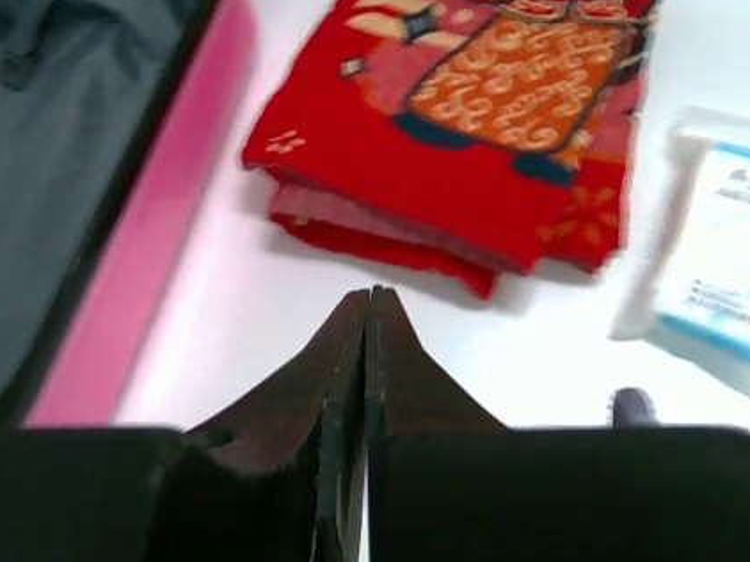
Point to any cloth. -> column 491, row 84
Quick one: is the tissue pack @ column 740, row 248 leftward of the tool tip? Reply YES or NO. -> NO
